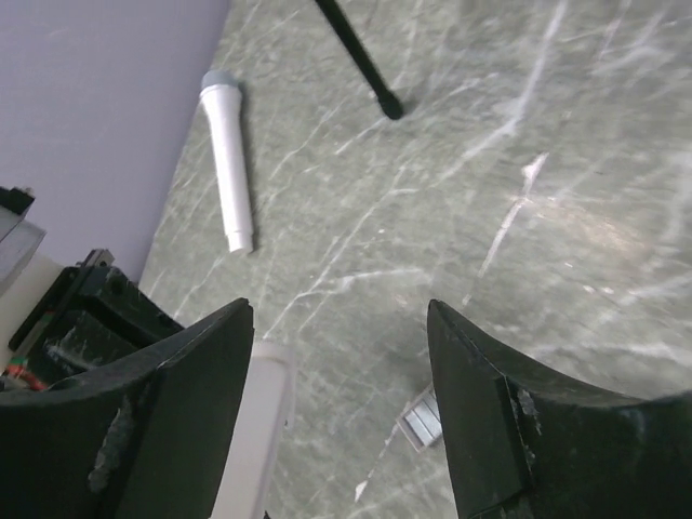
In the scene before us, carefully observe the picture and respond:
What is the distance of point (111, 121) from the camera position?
0.597 meters

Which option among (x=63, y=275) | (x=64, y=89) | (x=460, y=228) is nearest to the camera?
(x=63, y=275)

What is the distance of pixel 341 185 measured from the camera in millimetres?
420

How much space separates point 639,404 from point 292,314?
1.376 feet

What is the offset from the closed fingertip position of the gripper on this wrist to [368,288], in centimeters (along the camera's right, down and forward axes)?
(1.8, 1.0, 23.7)

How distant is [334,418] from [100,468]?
356mm

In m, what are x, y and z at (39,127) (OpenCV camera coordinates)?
(-0.408, -0.169, 0.546)

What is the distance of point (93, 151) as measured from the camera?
0.599 meters

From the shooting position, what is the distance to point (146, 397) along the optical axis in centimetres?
7.4

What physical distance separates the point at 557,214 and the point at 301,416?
30.3 centimetres

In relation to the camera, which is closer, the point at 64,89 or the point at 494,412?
the point at 494,412

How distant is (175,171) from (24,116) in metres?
0.191

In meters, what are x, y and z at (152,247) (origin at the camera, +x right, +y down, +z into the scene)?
(-0.320, -0.016, 0.674)

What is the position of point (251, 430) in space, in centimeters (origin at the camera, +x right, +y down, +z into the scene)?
(-4.3, 7.2, 17.7)

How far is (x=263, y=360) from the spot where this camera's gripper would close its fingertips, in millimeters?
73

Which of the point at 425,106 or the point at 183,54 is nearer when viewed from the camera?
the point at 425,106

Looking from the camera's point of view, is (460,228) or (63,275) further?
(460,228)

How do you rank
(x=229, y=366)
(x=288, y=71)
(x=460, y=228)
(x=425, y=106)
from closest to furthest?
(x=229, y=366) < (x=460, y=228) < (x=425, y=106) < (x=288, y=71)

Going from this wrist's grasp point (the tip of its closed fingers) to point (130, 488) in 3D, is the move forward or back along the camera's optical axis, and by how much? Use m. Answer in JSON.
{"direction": "back", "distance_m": 0.079}

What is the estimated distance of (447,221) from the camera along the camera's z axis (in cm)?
34.1

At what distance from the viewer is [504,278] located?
1.008ft

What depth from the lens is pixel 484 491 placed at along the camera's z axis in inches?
3.17

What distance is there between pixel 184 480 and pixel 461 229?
0.280 m

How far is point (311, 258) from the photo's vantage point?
1.434ft

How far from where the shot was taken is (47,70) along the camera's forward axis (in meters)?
0.526

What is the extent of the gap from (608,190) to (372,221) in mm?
190

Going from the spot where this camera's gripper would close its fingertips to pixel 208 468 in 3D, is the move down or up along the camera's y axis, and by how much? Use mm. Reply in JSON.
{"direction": "down", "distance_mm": 34}
